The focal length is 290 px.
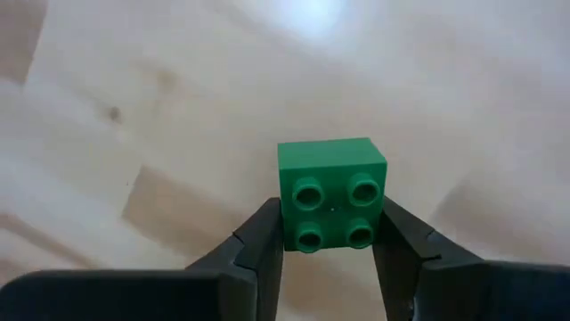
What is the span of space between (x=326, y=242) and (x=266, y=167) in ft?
0.235

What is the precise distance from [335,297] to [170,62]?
15.7 centimetres

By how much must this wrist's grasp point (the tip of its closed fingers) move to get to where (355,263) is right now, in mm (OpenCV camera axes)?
(27, 38, 53)

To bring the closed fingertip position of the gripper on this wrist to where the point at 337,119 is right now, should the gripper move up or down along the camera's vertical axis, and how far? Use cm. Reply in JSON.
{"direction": "up", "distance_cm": 4.0}

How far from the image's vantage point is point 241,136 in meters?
0.151

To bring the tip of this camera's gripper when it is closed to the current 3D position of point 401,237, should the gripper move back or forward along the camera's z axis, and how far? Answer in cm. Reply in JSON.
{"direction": "back", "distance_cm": 3.6}

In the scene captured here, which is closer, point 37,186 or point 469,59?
point 469,59

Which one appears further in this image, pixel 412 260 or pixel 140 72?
pixel 140 72

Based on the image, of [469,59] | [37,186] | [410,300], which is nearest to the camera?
[410,300]

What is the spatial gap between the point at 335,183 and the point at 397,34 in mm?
93

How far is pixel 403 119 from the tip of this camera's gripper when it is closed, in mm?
70

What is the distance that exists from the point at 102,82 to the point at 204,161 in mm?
67

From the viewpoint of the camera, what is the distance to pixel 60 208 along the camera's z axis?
0.168m

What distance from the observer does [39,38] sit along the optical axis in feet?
0.484

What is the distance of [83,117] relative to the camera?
0.155m

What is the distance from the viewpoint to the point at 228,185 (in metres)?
0.157

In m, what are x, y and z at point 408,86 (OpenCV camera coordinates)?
(0.058, -0.037, 0.140)

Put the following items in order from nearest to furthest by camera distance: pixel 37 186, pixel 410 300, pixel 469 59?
pixel 410 300, pixel 469 59, pixel 37 186

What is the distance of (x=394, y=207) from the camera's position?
0.092 meters

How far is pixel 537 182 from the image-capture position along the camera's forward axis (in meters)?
0.145

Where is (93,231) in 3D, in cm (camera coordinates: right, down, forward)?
(-11.6, 4.1, 17.0)

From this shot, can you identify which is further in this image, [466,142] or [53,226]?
[53,226]

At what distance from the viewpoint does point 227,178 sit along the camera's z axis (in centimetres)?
15.7

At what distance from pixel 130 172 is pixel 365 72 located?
136 millimetres

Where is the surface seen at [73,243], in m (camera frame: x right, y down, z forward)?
(-0.130, 0.049, 0.173)

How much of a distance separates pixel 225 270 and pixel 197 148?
10.6 centimetres

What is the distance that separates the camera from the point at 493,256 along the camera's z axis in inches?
6.11
